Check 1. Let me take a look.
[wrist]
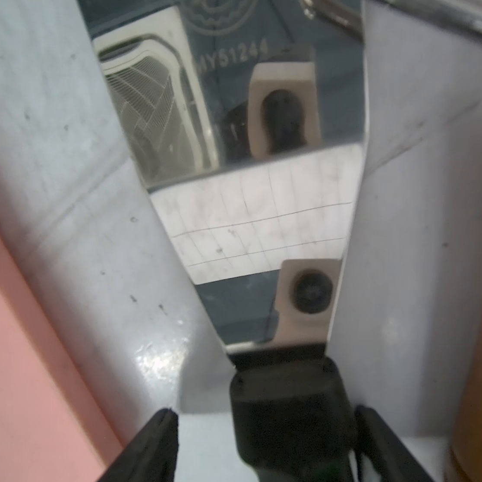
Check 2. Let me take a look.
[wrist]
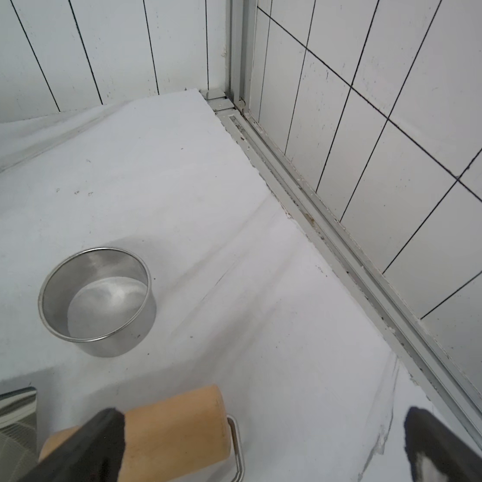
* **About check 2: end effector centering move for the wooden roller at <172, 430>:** 5 cm left, 5 cm down.
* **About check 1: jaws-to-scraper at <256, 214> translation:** 0 cm left, 7 cm up, 0 cm forward.
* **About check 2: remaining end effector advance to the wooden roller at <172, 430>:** 4 cm.
